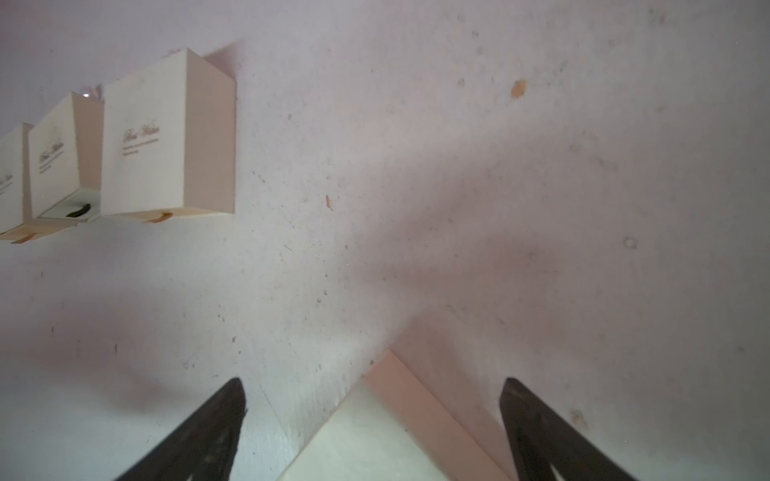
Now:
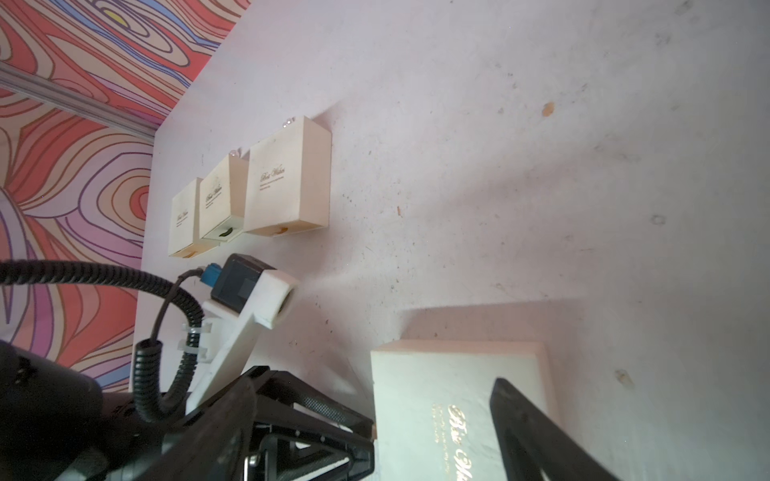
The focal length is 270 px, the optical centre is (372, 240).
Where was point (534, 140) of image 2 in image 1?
[500, 128]
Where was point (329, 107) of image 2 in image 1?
[233, 42]
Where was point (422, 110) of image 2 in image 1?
[360, 65]
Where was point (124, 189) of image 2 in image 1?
out of view
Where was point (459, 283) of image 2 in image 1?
[403, 302]
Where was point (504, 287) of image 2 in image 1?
[456, 309]
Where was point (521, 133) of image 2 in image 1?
[484, 116]
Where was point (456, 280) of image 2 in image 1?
[398, 298]
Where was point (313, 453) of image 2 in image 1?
out of view
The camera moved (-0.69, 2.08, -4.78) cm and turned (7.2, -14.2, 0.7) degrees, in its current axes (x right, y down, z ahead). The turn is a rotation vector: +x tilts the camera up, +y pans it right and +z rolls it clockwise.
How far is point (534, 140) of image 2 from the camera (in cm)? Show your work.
Same point in image 1: (500, 128)
Lens distortion: small
With the camera's turn undone = (500, 128) rotated by (-7.2, 14.2, -0.7) degrees = (584, 149)
Shift in x = 584 - 534 = 50 px
Pixels from centre = 584 - 372 = 212 px
Depth = (focal length · move right - pixels from centre · move ahead) / shift = (270 · (-0.69) - 212 · (-4.78)) / 50 = (-186.3 - (-1013.36)) / 50 = 827.06 / 50 = 16.5 cm
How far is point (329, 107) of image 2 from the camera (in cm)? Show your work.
Same point in image 1: (233, 42)
Lens distortion: small, but non-square pixels can throw off triangulation
Depth ≈ 28.7 cm
